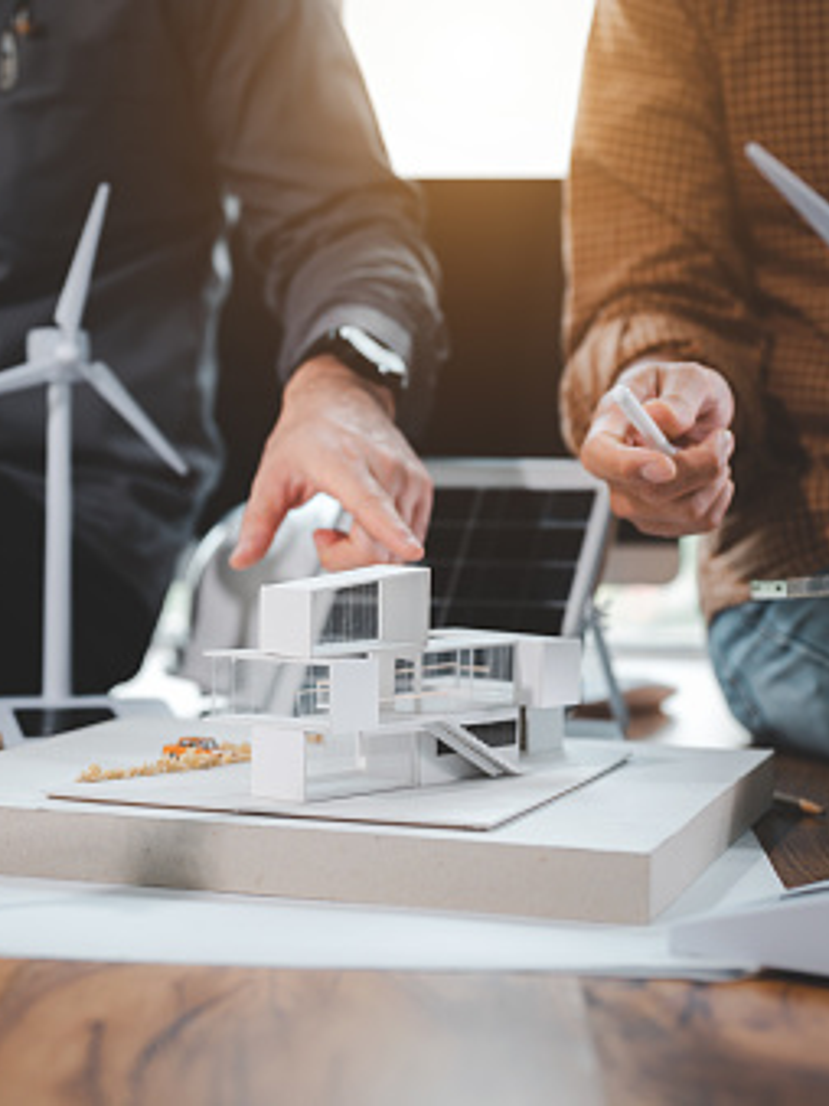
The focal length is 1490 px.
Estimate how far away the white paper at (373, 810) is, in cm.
82.3
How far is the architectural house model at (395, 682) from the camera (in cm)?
85.7
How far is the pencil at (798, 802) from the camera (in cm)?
106.1
